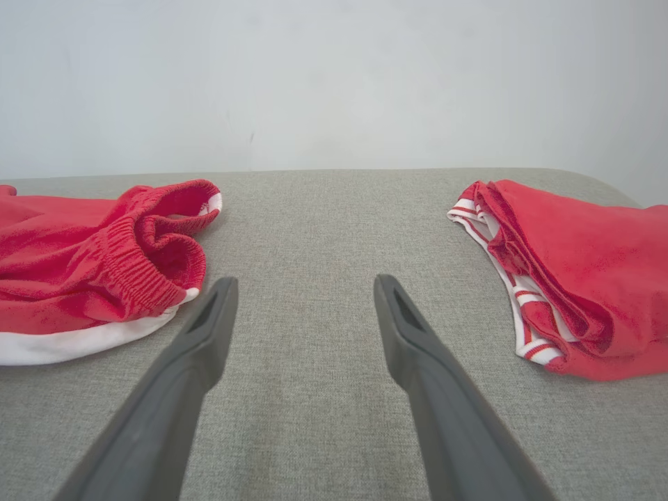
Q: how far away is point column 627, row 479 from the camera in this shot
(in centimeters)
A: It's roughly 14.1cm from the lens.
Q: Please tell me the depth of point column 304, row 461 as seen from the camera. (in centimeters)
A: About 14.6cm from the camera.
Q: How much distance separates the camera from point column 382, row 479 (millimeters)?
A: 142mm, roughly.
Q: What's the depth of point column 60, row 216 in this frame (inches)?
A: Looks like 10.0in.
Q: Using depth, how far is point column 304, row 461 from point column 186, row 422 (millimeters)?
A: ~99mm
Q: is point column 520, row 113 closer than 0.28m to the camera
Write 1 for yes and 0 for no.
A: 0
